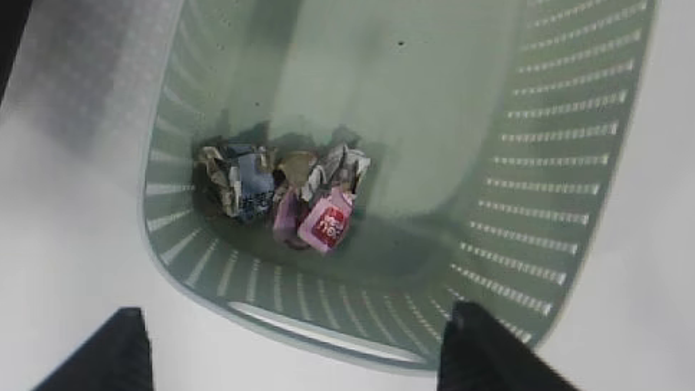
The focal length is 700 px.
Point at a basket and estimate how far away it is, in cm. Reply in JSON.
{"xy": [442, 13], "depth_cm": 32.9}
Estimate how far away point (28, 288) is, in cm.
30.9
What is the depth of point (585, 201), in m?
0.25
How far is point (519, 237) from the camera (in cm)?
27.9
